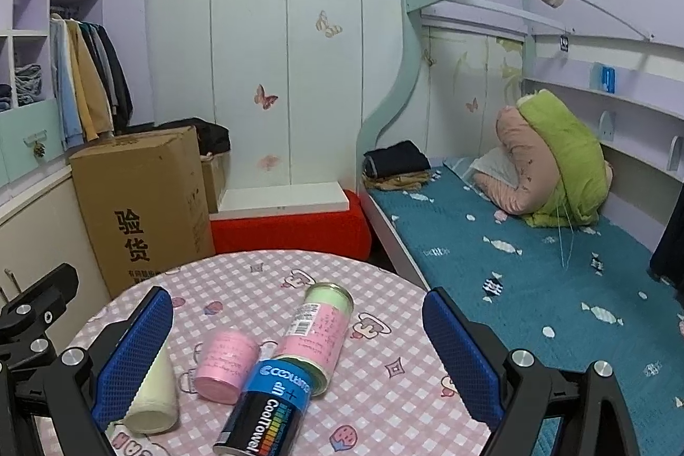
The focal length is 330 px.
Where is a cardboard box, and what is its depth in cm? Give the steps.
Location: (214, 165)
Opposite edges: (215, 154), (215, 212)
Apparent span = 212 - 154 = 58 px
True span ≈ 27.9 cm
Distance = focal length × true span / apparent span = 330 × 27.9 / 58 = 158.7 cm
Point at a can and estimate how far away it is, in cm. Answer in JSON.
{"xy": [255, 442], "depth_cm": 20.8}
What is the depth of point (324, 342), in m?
0.318
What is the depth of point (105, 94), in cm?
122.8
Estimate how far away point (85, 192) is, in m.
1.037
